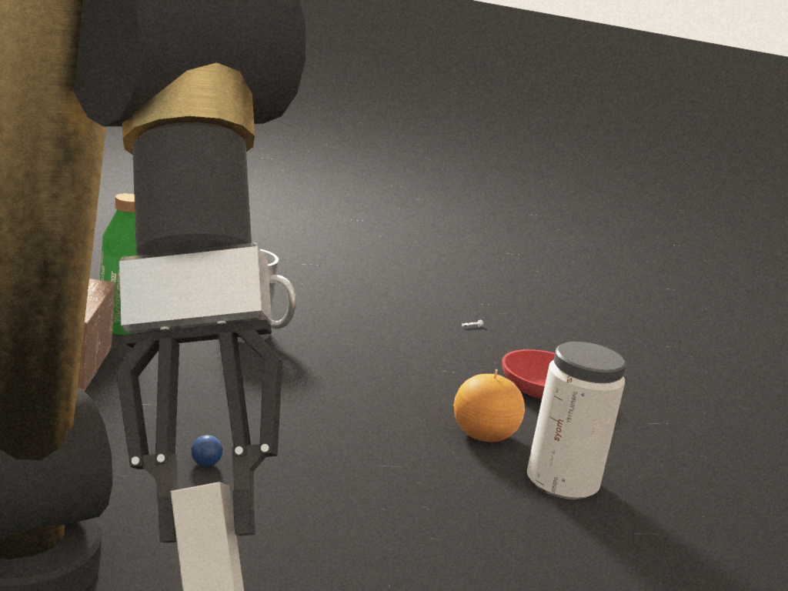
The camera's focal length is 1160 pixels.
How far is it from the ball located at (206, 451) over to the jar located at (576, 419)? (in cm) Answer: 36.2
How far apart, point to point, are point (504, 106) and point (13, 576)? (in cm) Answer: 244.5
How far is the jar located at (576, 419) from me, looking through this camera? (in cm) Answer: 114.2
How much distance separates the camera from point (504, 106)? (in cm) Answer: 313.4
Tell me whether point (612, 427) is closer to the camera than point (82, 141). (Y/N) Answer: N.
